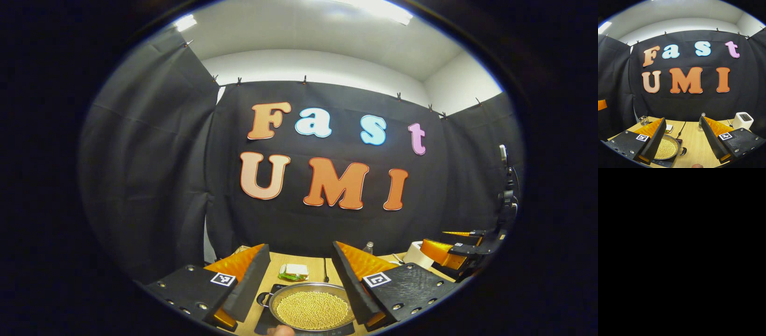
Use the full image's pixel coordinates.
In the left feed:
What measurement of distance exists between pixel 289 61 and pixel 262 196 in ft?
4.65

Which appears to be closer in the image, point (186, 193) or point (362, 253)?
point (362, 253)

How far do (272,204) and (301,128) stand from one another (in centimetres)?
57.5

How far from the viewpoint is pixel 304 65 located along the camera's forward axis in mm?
1084

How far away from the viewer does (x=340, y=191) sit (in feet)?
2.80

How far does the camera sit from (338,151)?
87.0cm

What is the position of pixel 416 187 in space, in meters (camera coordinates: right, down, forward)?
(0.801, 0.140, 0.785)

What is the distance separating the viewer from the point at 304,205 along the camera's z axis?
2.845 ft

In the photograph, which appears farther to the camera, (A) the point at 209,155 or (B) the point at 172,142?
(A) the point at 209,155

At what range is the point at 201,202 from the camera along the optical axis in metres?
0.76

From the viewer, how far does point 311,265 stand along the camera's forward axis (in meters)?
0.67

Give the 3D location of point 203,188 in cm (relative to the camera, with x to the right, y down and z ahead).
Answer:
(-60.6, 13.3, 80.4)

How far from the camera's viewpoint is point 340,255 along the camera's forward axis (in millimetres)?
103

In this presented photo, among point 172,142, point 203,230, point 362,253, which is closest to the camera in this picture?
point 362,253

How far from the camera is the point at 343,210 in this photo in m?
0.84

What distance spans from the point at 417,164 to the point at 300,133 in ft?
2.74

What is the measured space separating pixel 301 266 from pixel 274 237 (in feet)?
1.12

